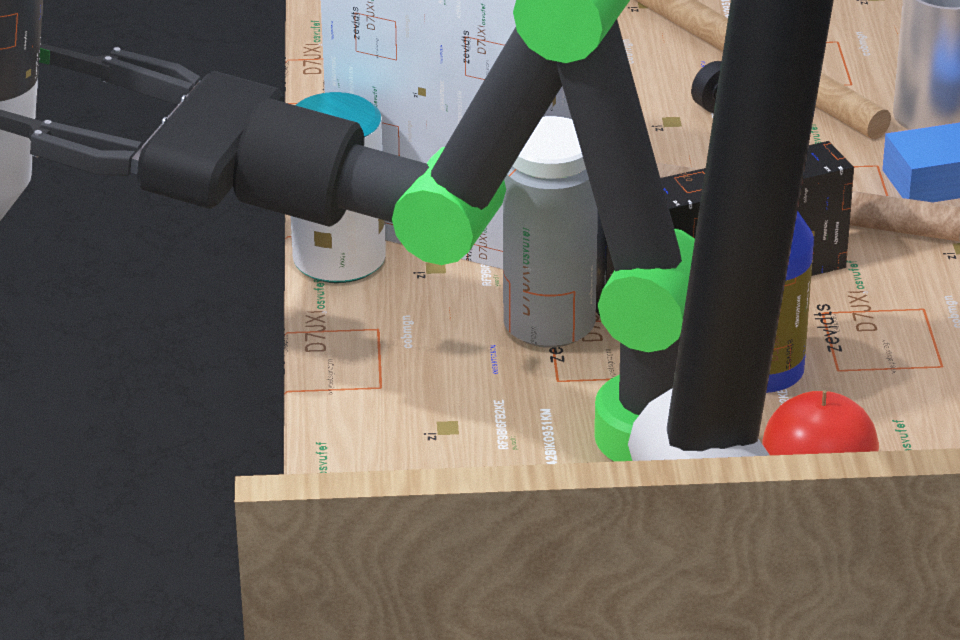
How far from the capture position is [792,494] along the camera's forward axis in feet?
4.520

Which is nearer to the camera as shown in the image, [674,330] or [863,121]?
[674,330]

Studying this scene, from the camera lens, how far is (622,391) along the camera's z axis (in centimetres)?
181.7

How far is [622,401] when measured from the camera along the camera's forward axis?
1821 millimetres

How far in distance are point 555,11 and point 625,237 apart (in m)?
0.160

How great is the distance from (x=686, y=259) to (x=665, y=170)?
315mm

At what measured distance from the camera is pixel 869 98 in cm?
220.8

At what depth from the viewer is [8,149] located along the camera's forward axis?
188.7 centimetres

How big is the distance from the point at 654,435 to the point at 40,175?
195.8 cm

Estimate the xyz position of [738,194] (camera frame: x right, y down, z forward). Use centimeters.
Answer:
(13.1, -6.4, 144.4)

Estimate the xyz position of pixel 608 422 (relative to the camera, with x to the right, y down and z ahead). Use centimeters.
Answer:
(8.2, 6.6, 181.4)

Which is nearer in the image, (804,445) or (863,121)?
(804,445)

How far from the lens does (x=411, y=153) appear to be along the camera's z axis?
1994mm

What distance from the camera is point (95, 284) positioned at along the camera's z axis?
126.33 inches

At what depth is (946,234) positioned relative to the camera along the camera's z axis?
6.660 ft

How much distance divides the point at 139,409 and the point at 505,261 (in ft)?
3.837

